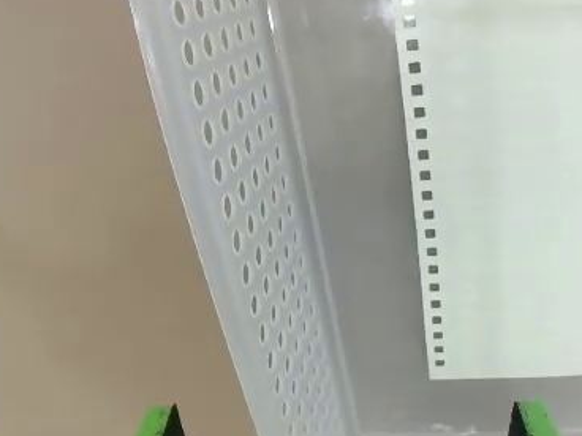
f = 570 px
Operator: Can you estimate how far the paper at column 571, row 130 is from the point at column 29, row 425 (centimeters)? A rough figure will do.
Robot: 39 cm
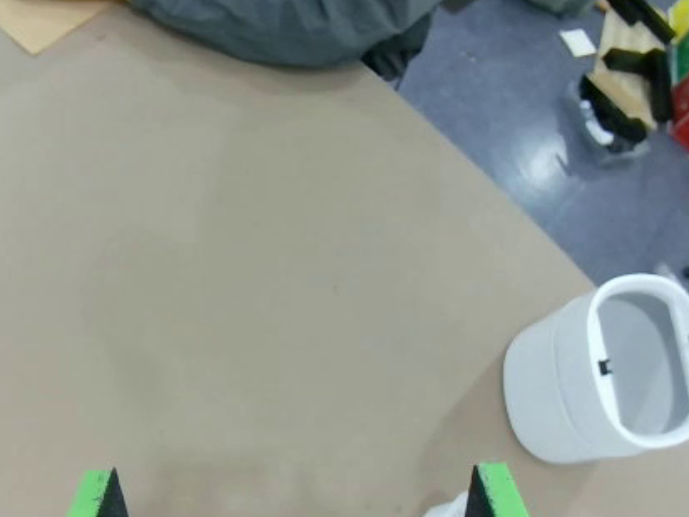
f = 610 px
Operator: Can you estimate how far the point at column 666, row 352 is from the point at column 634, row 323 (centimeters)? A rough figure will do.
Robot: 4 cm
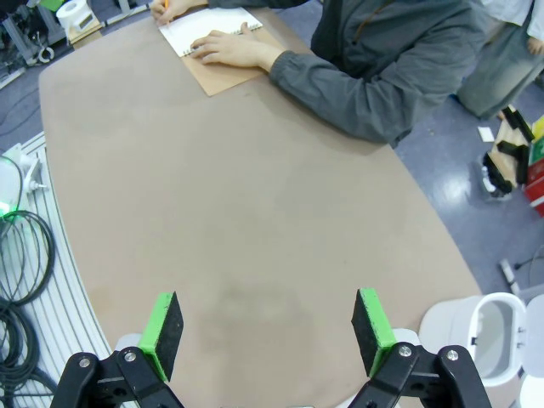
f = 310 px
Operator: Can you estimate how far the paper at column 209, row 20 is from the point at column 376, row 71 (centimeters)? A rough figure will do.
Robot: 41 cm
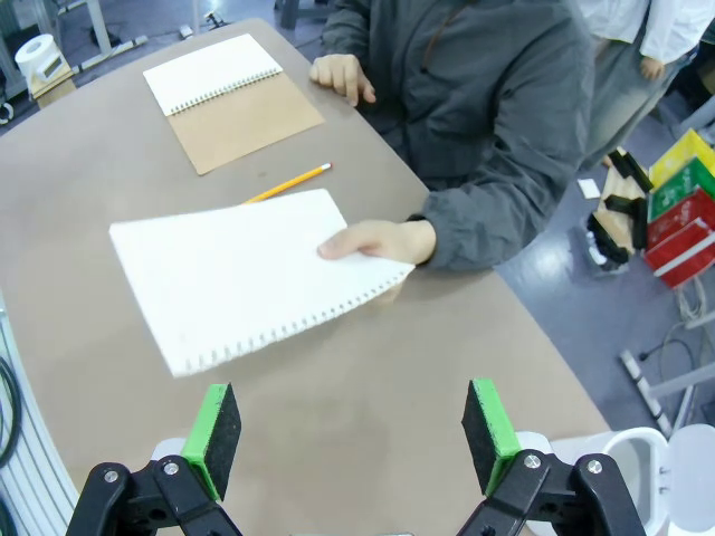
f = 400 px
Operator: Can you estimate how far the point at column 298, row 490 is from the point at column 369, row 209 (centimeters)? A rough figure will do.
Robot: 36 cm
